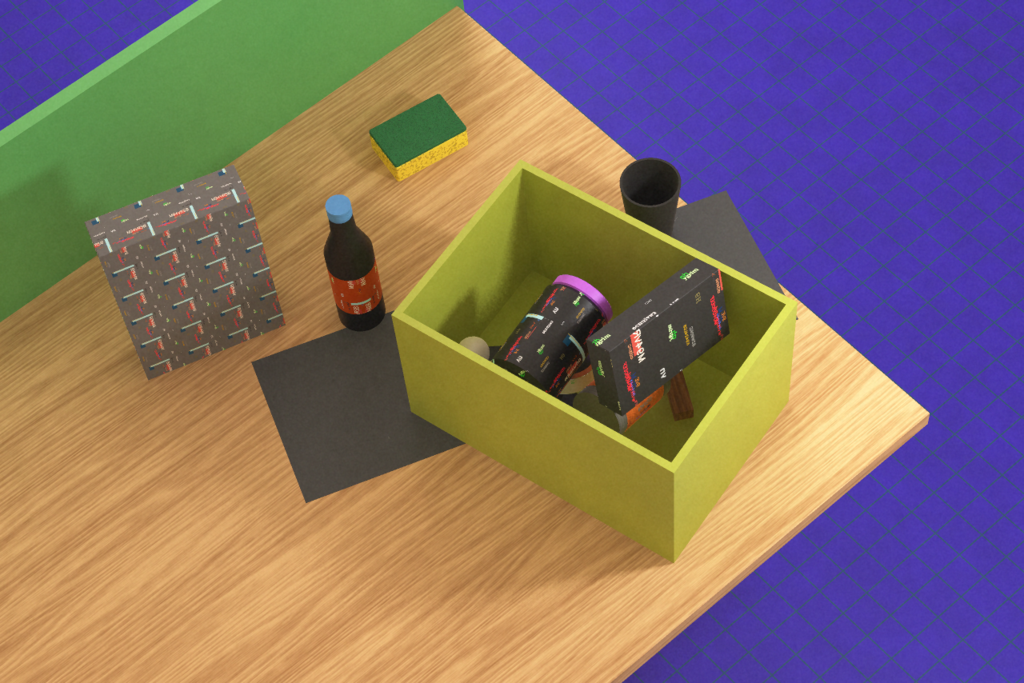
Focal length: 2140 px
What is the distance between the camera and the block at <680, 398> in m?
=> 2.58 m.
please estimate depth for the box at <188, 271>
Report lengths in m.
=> 2.53 m.
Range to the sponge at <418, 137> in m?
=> 2.80 m.
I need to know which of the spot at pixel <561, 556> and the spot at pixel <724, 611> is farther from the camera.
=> The spot at pixel <724, 611>.
